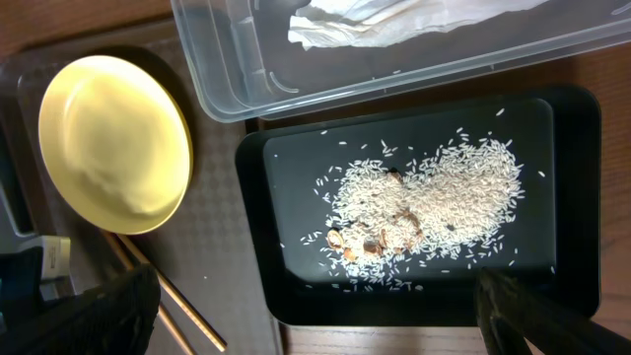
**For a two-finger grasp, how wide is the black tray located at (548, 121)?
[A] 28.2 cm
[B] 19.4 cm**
[B]

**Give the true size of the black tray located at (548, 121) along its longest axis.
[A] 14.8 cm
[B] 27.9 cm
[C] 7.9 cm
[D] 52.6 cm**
[B]

